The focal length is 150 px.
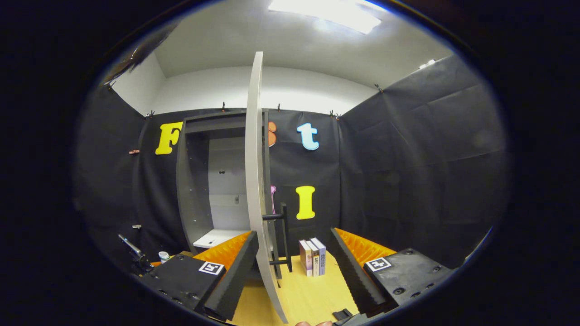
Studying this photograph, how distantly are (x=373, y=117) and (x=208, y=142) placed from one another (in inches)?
41.37

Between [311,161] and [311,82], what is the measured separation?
1062mm

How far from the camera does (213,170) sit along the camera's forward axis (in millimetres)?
735

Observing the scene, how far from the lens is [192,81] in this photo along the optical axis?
985 mm

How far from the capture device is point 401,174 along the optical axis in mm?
608

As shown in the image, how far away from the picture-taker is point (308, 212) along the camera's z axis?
1018 mm

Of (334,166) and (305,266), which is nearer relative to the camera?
(305,266)

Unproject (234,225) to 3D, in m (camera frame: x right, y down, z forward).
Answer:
(-0.315, 0.373, 0.701)

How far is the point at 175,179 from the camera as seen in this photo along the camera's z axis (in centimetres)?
73.2

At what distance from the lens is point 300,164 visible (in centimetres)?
106.6

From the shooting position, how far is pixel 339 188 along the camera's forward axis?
1098mm

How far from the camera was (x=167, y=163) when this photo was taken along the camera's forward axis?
2.382 ft

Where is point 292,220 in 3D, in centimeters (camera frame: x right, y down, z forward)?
(1.1, 44.6, 98.6)

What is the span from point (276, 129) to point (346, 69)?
1.40 meters

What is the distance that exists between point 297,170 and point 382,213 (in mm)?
672

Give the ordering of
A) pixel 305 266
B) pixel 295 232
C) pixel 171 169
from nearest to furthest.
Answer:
pixel 305 266 < pixel 171 169 < pixel 295 232

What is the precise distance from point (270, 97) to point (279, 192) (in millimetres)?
960

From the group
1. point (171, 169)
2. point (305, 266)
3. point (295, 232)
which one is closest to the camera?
point (305, 266)

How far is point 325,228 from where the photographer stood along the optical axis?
101.9 centimetres

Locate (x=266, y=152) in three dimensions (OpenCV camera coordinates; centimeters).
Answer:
(-8.0, -5.1, 47.4)

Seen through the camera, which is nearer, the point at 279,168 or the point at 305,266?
the point at 305,266

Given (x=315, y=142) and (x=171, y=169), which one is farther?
(x=315, y=142)

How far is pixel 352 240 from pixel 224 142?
32.61 inches
